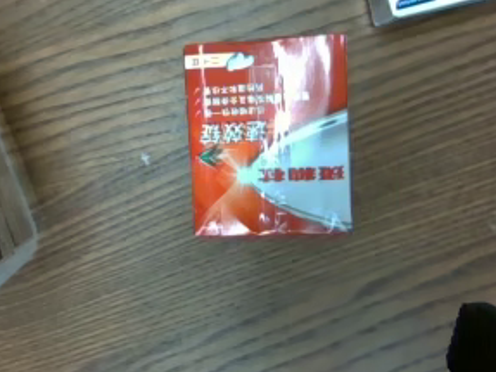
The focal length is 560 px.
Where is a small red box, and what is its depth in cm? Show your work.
Pixel: (263, 85)
Opposite edges: (265, 42), (271, 234)
Apparent size = sqrt((271 - 265)^2 + (234 - 42)^2) = 192 px
True size ≈ 8.4 cm
Distance = focal length * true size / apparent size = 560 * 8.4 / 192 = 24.5 cm
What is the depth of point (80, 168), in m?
0.290
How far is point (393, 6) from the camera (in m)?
0.224
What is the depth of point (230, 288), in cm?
28.3
